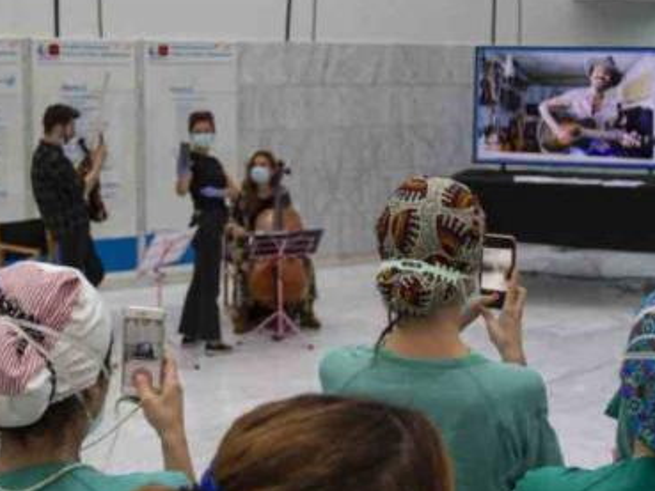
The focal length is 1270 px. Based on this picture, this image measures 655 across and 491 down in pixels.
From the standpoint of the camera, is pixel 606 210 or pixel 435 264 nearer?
pixel 435 264

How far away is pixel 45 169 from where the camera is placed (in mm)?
7231

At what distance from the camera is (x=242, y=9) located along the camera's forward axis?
9976 mm

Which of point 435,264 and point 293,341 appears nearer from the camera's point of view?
point 435,264

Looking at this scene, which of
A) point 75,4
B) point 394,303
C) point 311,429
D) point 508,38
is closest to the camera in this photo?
point 311,429

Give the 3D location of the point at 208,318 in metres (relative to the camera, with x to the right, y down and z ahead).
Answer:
(-0.69, 0.42, 7.45)

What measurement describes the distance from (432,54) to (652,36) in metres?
2.60

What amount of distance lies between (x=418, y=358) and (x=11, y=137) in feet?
23.3

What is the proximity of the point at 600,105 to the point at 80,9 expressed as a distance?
3924 mm

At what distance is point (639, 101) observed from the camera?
944 cm

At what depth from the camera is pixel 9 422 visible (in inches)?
70.0

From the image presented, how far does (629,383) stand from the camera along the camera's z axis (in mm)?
1755

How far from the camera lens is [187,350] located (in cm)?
752

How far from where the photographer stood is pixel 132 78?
30.7 ft

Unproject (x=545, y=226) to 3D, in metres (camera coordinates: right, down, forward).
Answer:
(1.64, -0.15, 9.56)

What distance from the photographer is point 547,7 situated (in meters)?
11.6

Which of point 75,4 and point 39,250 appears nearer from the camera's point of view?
point 39,250

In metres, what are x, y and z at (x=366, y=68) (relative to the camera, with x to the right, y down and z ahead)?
(0.33, -1.49, 10.66)

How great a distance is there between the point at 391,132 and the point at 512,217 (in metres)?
1.73

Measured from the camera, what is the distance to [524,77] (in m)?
9.80

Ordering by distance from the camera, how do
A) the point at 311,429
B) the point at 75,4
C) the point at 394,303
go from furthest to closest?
the point at 75,4 → the point at 394,303 → the point at 311,429

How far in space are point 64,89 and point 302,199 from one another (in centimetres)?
231

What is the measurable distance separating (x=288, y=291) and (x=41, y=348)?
20.1 ft
